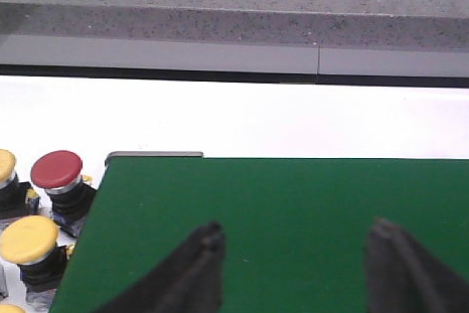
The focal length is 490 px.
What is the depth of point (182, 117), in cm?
54.3
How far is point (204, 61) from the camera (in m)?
0.586
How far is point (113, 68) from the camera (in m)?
0.598
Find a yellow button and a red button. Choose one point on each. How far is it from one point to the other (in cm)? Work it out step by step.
Yellow button: at (28, 240), depth ~ 33.9 cm
Red button: at (57, 169), depth ~ 38.3 cm
Gap in the image plane ~ 4.6 cm
Depth gap = 38.3 - 33.9 = 4.4 cm
Straight-line distance = sqrt(gap in the image plane**2 + depth gap**2) = sqrt(4.6**2 + 4.4**2) = 6.4 cm
